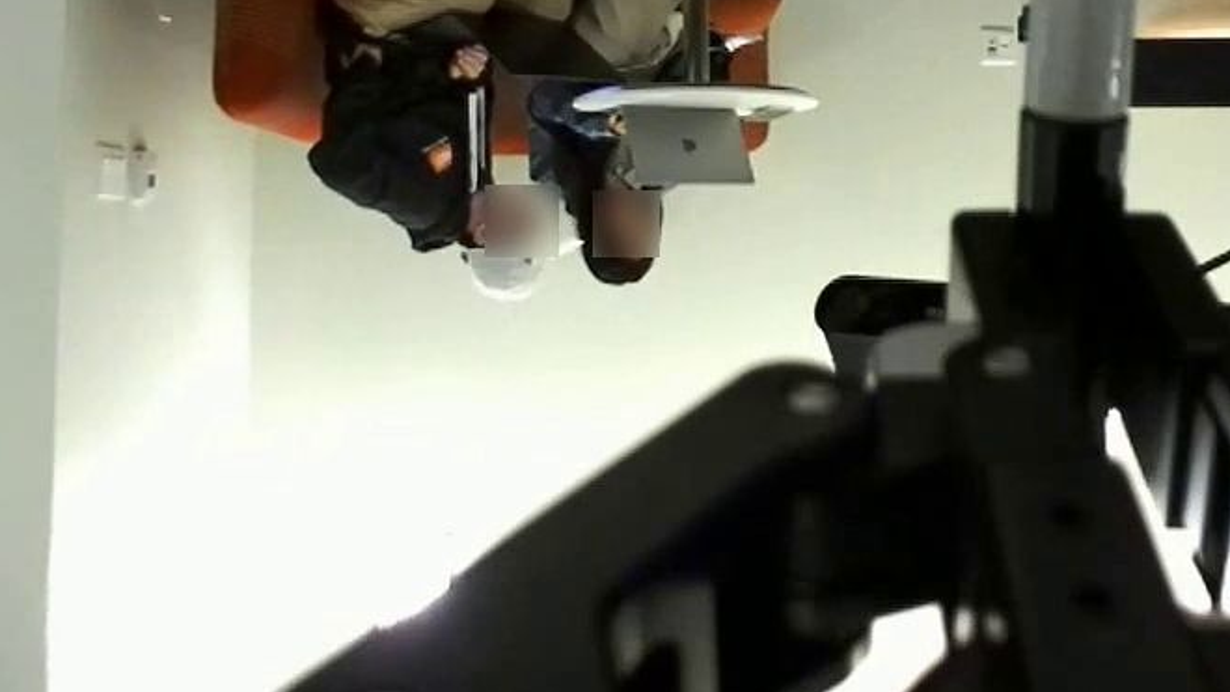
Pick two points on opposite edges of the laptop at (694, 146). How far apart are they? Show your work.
Real span ≈ 32.4 cm
Opposite edges: (627, 146), (744, 146)
Span in pixels = 744 − 627 = 117 px
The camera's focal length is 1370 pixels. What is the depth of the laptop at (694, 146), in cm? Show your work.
Depth = focal length × real span / span in pixels = 1370 × 32.4 / 117 = 379.4 cm
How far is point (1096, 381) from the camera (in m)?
0.163
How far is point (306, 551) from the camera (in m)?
4.182
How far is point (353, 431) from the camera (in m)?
4.242
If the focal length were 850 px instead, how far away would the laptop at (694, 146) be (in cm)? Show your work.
Depth = focal length × real span / span in pixels = 850 × 32.4 / 117 = 235.4 cm
